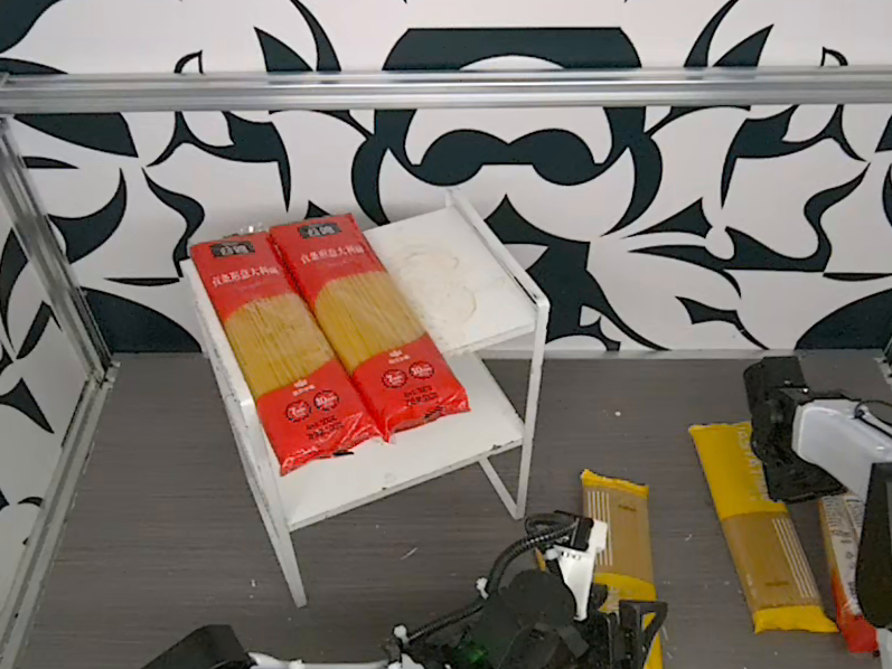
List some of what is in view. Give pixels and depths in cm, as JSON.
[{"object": "white two-tier shelf", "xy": [485, 308], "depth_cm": 81.6}]
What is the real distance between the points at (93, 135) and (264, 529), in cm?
51.6
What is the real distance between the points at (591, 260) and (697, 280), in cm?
15.4
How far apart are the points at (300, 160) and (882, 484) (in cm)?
76.3
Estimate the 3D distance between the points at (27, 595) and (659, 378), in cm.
91.0
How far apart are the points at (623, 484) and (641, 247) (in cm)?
33.1
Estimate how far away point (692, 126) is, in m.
1.027
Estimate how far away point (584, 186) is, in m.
1.080
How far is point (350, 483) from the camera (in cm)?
89.9
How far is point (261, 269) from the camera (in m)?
0.810
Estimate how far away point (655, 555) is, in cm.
101.5
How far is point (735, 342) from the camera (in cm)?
127.8
